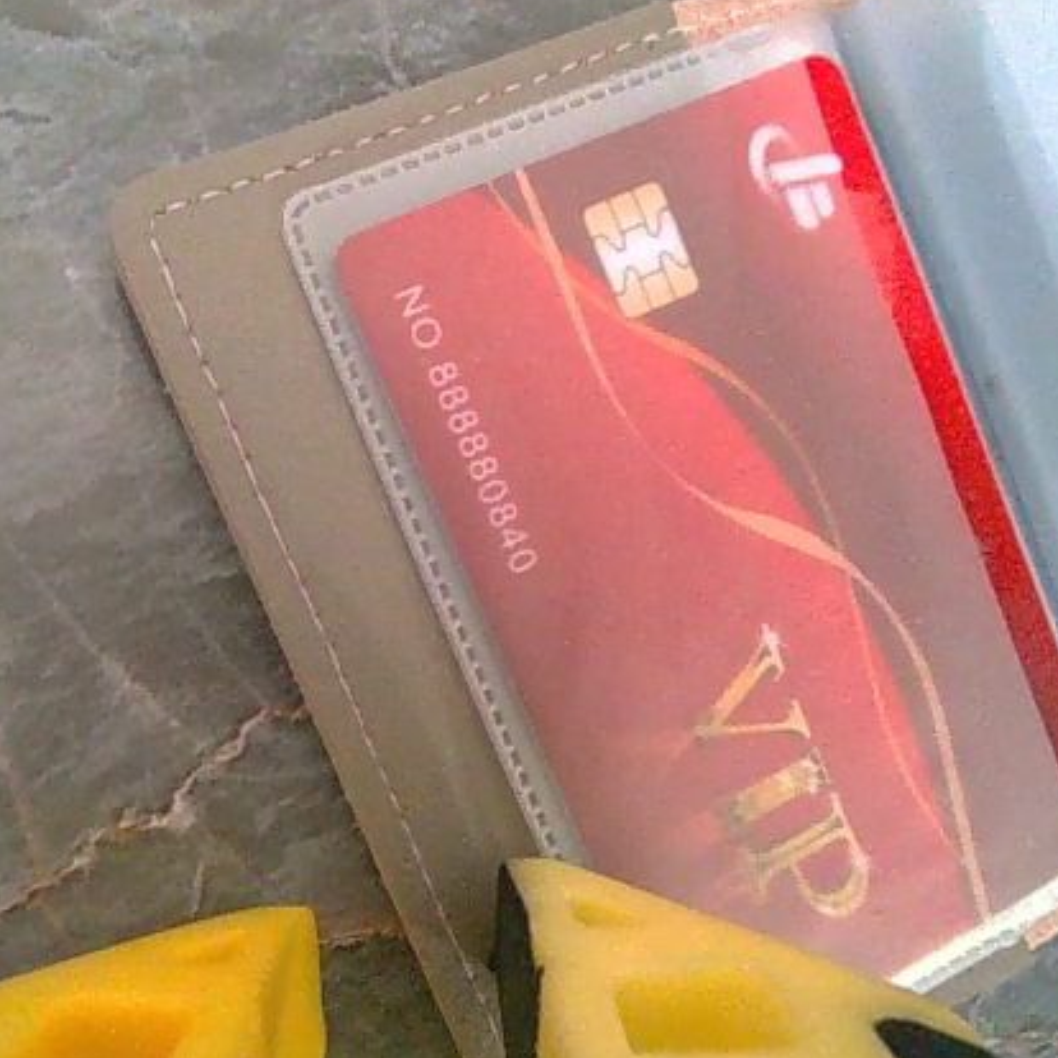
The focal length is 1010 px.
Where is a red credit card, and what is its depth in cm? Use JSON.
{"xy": [660, 356], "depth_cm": 9.3}
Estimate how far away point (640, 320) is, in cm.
9.2
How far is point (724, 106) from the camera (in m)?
0.094
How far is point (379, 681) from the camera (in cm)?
9.2
